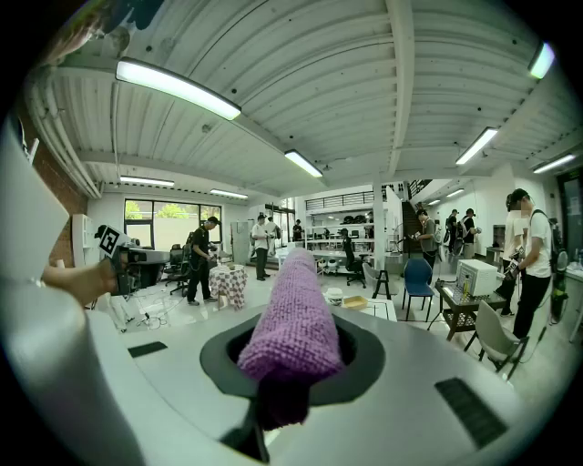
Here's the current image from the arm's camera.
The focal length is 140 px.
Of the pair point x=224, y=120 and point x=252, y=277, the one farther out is point x=252, y=277.
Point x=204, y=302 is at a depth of 2.44 m.
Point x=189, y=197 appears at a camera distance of 4.25 m.
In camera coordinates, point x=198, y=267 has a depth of 2.24 m.
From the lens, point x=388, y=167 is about 3.16 m away.
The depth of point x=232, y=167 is 3.04 m.
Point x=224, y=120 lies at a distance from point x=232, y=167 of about 1.60 m.
